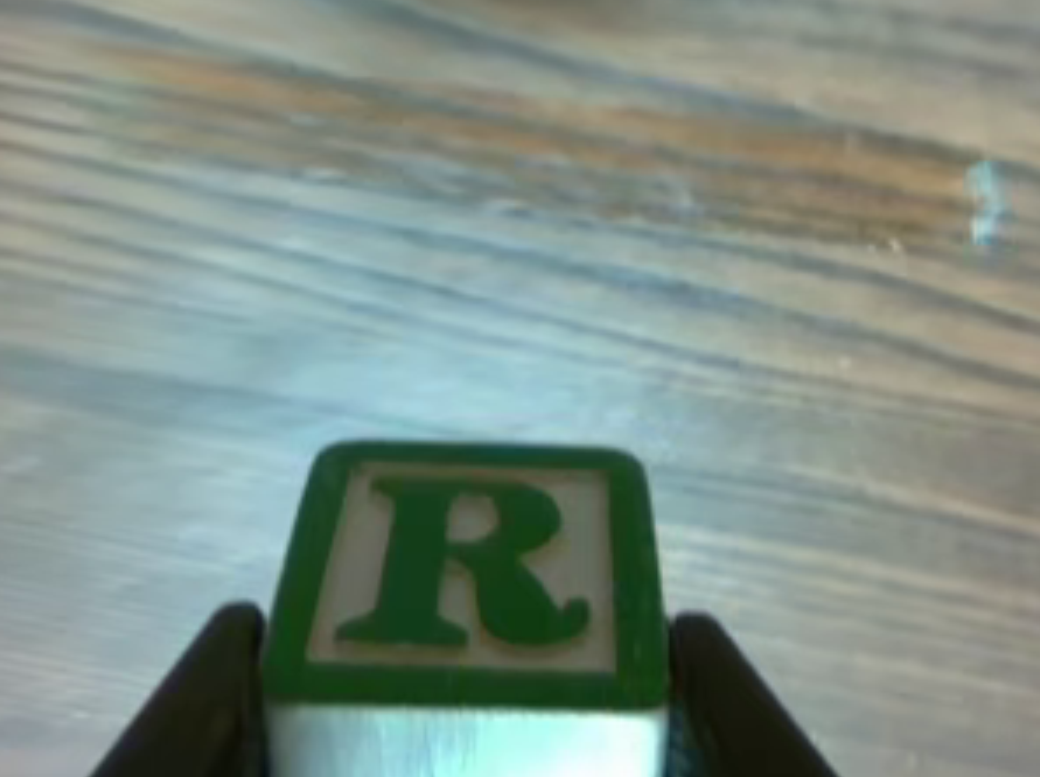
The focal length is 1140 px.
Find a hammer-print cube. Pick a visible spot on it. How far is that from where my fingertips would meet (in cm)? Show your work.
Where the fingertips would meet: pixel (502, 671), depth ≈ 9.5 cm
Hammer-print cube: pixel (463, 638), depth ≈ 8.3 cm
Forward = object depth − fingertip depth = 8.3 − 9.5 = -1.2 cm
Right of the fingertips ≈ -0.3 cm
Down from the fingertips ≈ -0.7 cm
Total distance = √(forward² + right² + down²) = √((-1.2)² + (-0.3)² + (-0.7)²) = 1.4 cm
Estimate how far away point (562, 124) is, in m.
0.157
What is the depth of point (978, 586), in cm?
19.2
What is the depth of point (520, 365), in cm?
17.7
